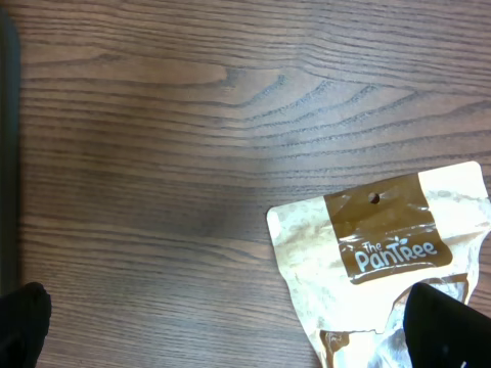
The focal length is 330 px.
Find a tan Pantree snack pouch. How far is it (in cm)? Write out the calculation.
Position in the image: (390, 234)
Edges: (292, 299), (478, 253)
Size in the image = √((478 − 292)² + (299 − 253)²) = 192 px
True size ≈ 14.7 cm
Depth = focal length × true size ÷ size in the image = 330 × 14.7 ÷ 192 = 25.3 cm
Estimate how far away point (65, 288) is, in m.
0.258
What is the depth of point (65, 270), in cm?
25.6
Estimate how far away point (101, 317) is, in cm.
26.3
